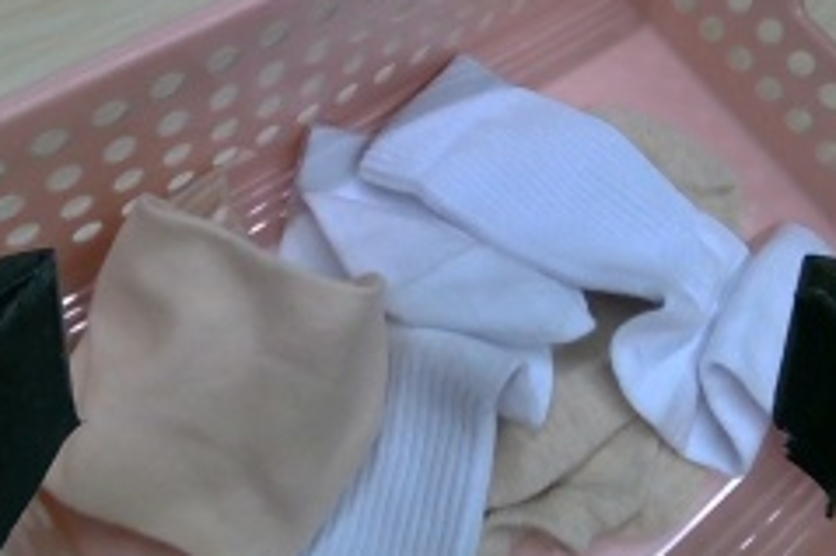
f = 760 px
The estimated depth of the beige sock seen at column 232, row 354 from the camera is 18 cm.
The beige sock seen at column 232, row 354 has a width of 8 cm.
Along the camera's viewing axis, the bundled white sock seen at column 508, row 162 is 24 cm out.
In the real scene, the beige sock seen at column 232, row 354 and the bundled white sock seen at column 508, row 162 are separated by 11 cm, point to point.
